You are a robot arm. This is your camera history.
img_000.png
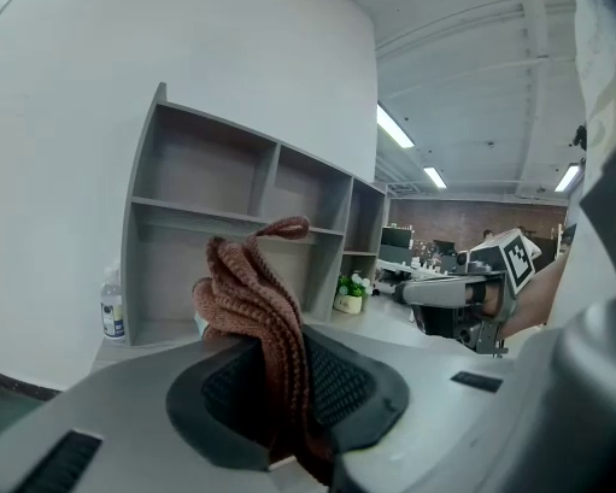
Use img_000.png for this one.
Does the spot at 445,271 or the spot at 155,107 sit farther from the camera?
spot at 445,271
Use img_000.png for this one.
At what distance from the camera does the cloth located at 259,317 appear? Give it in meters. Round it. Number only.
0.09
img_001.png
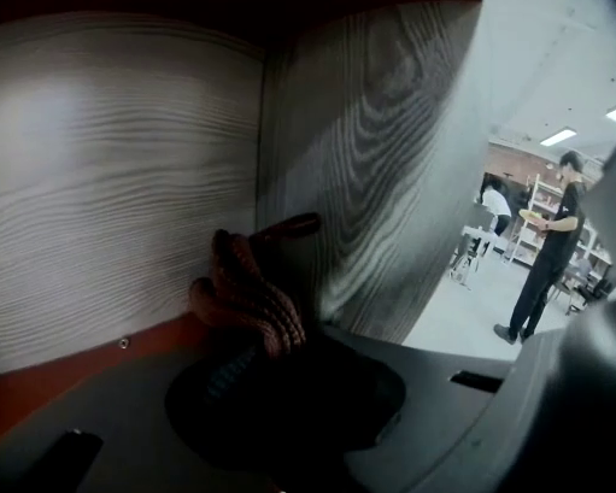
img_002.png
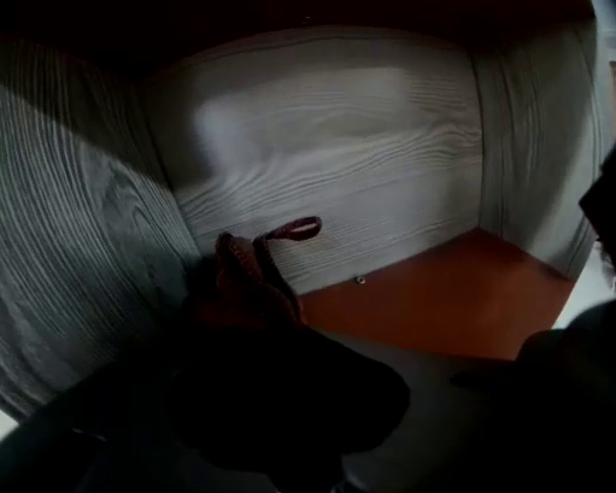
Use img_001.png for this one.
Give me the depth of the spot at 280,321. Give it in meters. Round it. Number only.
0.08
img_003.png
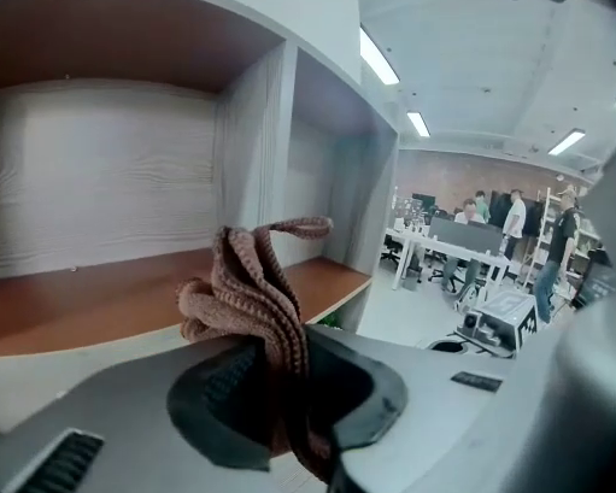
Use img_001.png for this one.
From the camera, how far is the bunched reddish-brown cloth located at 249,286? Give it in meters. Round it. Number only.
0.09
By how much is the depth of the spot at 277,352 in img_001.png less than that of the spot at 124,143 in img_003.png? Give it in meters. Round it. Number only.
0.03
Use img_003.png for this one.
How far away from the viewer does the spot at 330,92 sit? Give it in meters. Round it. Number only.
0.17
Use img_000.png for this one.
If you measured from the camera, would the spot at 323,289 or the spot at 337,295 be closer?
spot at 323,289
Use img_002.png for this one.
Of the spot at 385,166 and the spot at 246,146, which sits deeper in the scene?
spot at 385,166
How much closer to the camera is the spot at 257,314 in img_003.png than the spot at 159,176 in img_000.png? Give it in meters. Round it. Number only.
0.29
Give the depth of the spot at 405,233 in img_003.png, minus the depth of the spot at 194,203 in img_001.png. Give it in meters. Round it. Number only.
2.07
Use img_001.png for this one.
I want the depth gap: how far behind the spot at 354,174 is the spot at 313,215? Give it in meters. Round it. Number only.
0.03
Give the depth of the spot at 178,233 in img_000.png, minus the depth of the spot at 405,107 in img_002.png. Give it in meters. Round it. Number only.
0.31
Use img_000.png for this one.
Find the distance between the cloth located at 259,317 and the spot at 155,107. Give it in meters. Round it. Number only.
0.47
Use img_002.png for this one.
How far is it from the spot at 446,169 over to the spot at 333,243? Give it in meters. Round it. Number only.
0.13
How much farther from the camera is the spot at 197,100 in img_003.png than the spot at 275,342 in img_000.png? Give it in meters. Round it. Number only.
0.06
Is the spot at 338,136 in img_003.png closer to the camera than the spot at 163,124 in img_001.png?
no
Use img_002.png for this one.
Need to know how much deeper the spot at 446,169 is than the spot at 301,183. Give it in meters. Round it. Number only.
0.02
